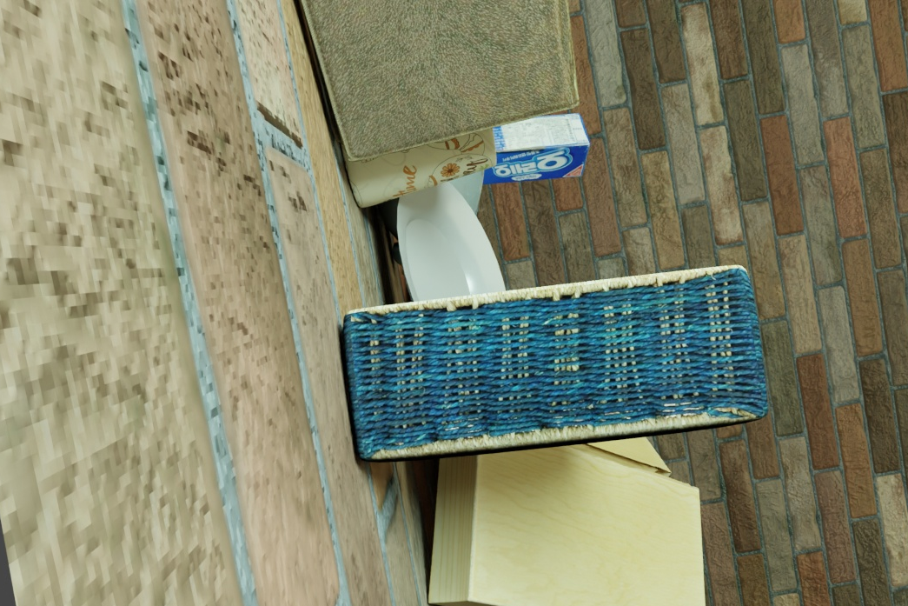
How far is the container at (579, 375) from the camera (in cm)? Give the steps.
Endpoints: (347, 388), (762, 340)
Real size ≈ 21.9 cm
Apparent size = sqrt((762 - 347)^2 + (388 - 340)^2) = 418 px
Focal length ≈ 800 px
Distance from the camera = focal length * real size / apparent size = 800 * 21.9 / 418 = 41.9 cm
